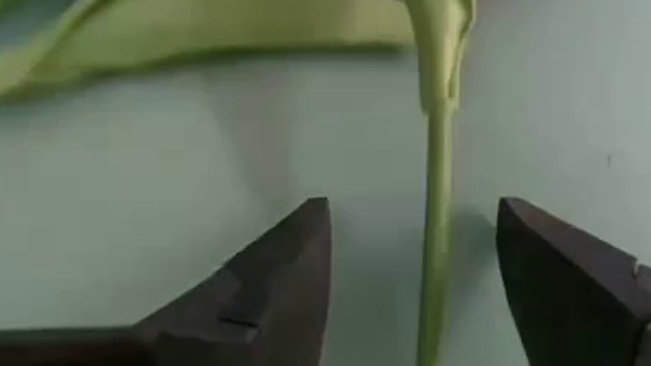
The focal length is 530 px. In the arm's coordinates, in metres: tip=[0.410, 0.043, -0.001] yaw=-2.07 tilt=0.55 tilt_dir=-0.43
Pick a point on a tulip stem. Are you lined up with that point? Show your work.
Tulip stem: at (433, 242)
Spot straight below the gripper: (427, 219)
Gap right in the picture ~ 0.000 m
Gap up in the picture ~ -0.004 m
Picture right, in the arm's axes = (cos(yaw), sin(yaw)) = (cos(-2.07), sin(-2.07)) = (-0.479, -0.878)
Picture up, in the arm's axes = (-sin(yaw), cos(yaw)) = (0.878, -0.479)
Move = gap right * picture right + gap up * picture up = 0.000 * (-0.479, -0.878) + (-0.004) * (0.878, -0.479) = (-0.004, 0.002) m
Goal = tip + move = (0.410, 0.043) + (-0.004, 0.002) = (0.406, 0.045) m
Length of the move = sqrt((-0.004)**2 + 0.002**2) = 0.004 m
Lined up (within 0.02 m)? 0.004 < 0.02, so yes
